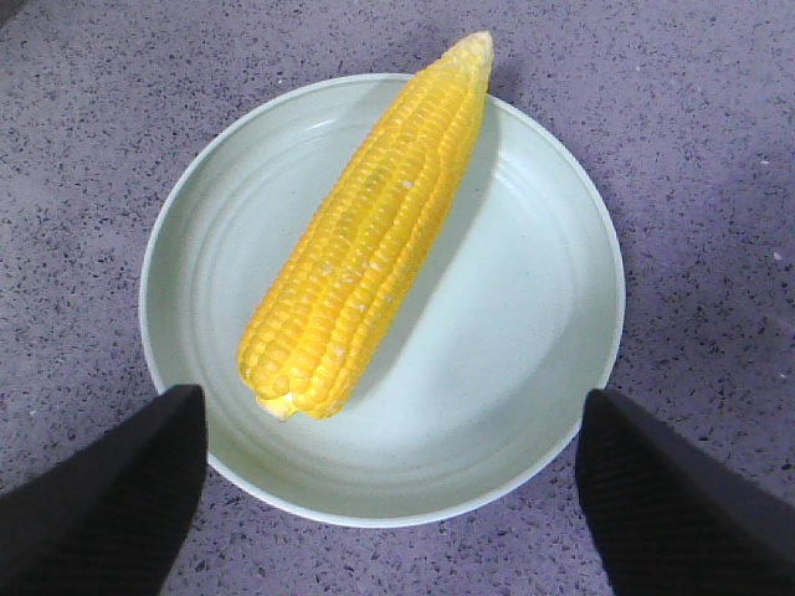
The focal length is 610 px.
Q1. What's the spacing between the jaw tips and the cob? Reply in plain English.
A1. It measures 101 millimetres.

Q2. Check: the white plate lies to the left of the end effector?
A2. No.

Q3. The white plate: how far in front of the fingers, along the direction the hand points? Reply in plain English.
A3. About 114 millimetres, forward only.

